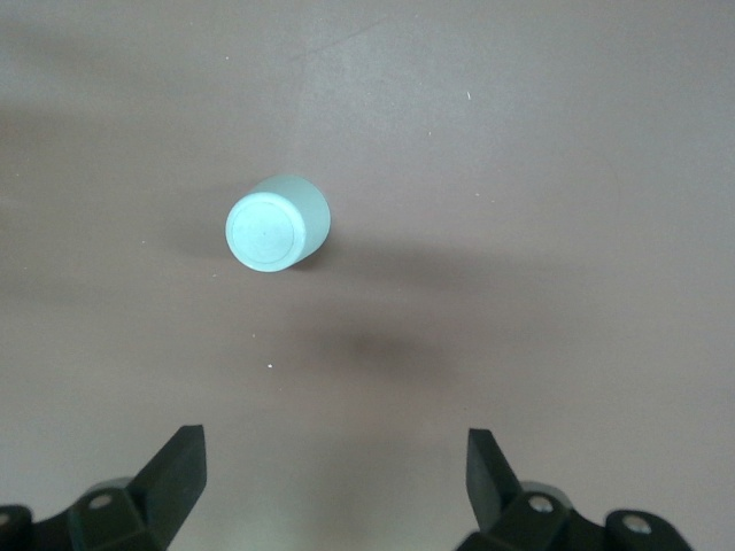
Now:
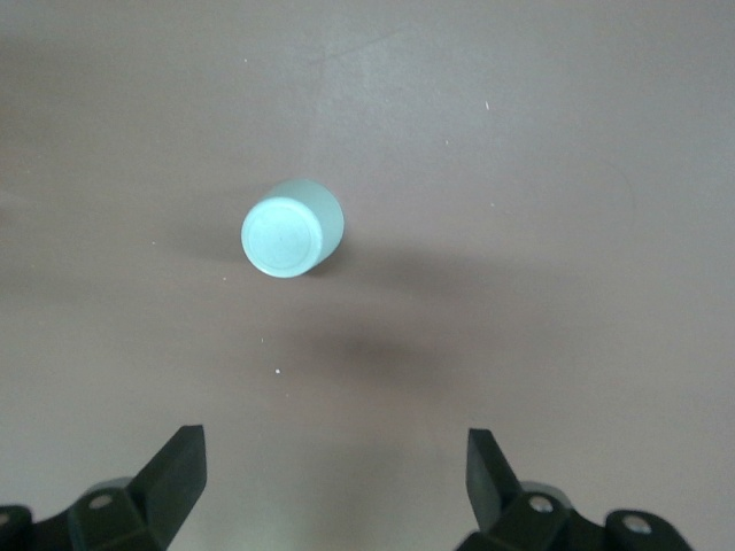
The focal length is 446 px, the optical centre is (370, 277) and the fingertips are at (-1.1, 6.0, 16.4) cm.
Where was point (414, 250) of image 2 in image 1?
[400, 243]
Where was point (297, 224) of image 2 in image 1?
[280, 219]
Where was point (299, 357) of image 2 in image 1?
[290, 351]
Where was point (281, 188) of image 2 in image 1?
[266, 184]
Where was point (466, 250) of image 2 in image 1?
[454, 242]
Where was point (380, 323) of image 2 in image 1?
[370, 316]
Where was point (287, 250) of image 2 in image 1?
[271, 245]
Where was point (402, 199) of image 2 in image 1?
[387, 191]
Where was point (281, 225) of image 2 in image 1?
[264, 220]
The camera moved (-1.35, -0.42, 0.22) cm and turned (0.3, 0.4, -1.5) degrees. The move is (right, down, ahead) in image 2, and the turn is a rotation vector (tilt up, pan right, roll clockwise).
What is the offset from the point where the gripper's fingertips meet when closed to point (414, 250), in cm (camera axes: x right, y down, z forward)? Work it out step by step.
In image 1: (400, 243)
Lens distortion: small
With the camera's turn undone = (400, 243) rotated by (-0.3, -0.4, 1.5) degrees = (398, 246)
Shift in x = 398 - 414 = -16 px
Pixels from centre = 398 - 370 = 28 px
Depth = (focal length * move right - pixels from centre * move ahead) / shift = (446 * (-1.35) - 28 * 0.22) / (-16) = (-602.1 - 6.16) / (-16) = -608.26 / (-16) = 38.0 cm
Right of the camera = (x - centre x) * depth / focal length = (414 - 370) * 38.0 / 446 = 3.7 cm
Down from the camera = (y - centre y) * depth / focal length = (250 - 277) * 38.0 / 446 = -2.3 cm
From the fingertips = (right, down, depth) - fingertips = (3.7, -2.3, 38.0) - (-1.1, 6.0, 16.4) = (4.8, -8.3, 21.6) cm
Between the fingers? no
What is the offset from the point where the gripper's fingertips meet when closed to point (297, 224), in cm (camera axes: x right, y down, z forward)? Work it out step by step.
In image 1: (280, 219)
Lens distortion: small
With the camera's turn undone = (280, 219) rotated by (-0.3, -0.4, 1.5) degrees = (278, 219)
Shift in x = 278 - 297 = -19 px
Pixels from centre = 278 - 370 = -92 px
Depth = (focal length * move right - pixels from centre * move ahead) / shift = (446 * (-1.35) - (-92) * 0.22) / (-19) = (-602.1 - (-20.24)) / (-19) = -581.86 / (-19) = 30.6 cm
Right of the camera = (x - centre x) * depth / focal length = (297 - 370) * 30.6 / 446 = -5.0 cm
Down from the camera = (y - centre y) * depth / focal length = (224 - 277) * 30.6 / 446 = -3.6 cm
From the fingertips = (right, down, depth) - fingertips = (-5.0, -3.6, 30.6) - (-1.1, 6.0, 16.4) = (-3.9, -9.6, 14.2) cm
Between the fingers? no
